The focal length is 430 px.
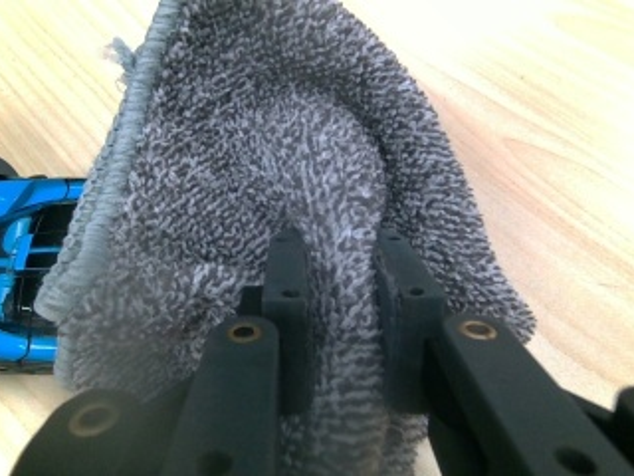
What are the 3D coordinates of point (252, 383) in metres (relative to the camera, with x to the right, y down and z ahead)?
(-0.008, 0.019, 0.056)

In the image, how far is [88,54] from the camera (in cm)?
19.5

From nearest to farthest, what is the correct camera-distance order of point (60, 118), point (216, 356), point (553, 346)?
point (216, 356), point (553, 346), point (60, 118)

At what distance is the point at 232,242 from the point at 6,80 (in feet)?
0.569

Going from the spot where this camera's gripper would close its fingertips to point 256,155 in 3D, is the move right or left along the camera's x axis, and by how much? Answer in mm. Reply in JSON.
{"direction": "left", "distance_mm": 18}

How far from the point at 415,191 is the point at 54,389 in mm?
135

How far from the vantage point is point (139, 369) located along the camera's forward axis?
8.8cm

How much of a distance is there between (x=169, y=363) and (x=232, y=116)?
59 mm

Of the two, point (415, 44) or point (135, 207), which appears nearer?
point (135, 207)

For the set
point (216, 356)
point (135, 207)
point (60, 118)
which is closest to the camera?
point (216, 356)

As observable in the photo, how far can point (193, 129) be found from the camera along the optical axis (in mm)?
98

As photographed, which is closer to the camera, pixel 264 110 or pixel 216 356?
pixel 216 356

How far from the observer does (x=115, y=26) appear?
0.201 metres

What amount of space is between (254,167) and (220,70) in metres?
0.025

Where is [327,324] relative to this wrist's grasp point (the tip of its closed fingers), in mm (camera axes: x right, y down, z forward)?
(-1, 10, -28)

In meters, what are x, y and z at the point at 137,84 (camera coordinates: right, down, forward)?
(-0.039, -0.033, 0.091)

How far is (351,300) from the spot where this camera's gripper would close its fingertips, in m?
0.029

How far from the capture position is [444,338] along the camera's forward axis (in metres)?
0.069

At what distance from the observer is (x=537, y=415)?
0.051 meters

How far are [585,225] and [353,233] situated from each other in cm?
11.1

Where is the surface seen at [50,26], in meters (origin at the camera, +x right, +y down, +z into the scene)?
(-0.130, -0.103, 0.203)

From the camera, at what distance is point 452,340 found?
0.067 meters

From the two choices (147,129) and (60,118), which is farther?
(60,118)

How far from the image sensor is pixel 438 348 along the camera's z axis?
7.1 centimetres

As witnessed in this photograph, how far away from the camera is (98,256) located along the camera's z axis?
8.4 centimetres

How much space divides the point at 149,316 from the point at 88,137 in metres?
0.125

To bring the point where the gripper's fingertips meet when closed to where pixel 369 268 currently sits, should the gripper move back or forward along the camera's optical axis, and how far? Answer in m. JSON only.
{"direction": "back", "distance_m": 0.024}
